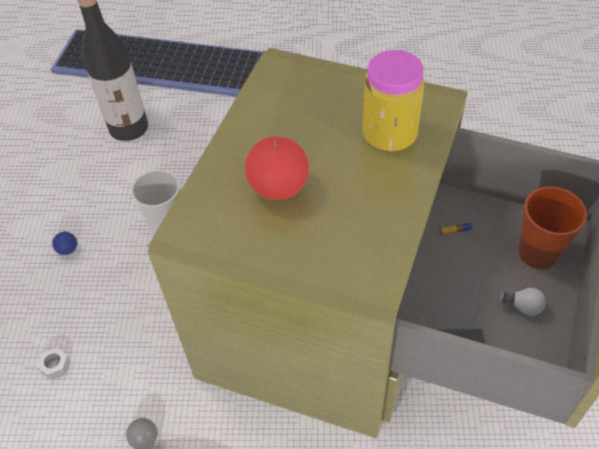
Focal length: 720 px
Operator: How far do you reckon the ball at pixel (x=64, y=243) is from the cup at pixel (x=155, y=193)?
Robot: roughly 0.166m
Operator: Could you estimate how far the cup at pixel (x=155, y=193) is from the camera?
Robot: roughly 1.198m
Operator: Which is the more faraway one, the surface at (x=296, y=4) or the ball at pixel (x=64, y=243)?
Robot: the surface at (x=296, y=4)
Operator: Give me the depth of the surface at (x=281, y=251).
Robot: roughly 0.792m
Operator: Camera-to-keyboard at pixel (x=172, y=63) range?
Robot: roughly 1.461m
